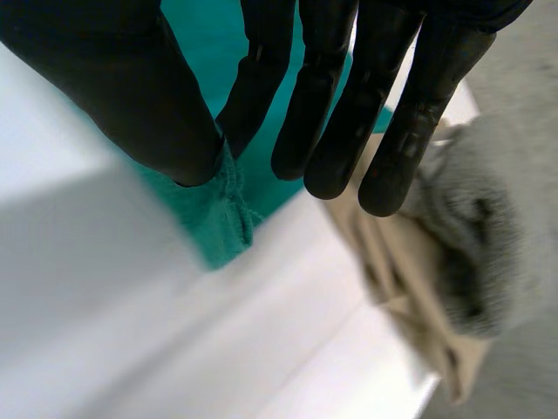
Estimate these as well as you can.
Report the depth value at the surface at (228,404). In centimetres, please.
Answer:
about 22.7 centimetres
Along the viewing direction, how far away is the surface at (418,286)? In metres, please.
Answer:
about 0.289 metres
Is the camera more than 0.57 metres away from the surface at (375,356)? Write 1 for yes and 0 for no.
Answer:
0
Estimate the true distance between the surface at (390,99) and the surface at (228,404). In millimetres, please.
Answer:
about 375 millimetres
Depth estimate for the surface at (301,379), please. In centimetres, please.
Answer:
about 26.2 centimetres
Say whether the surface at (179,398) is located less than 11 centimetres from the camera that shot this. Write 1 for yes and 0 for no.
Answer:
0
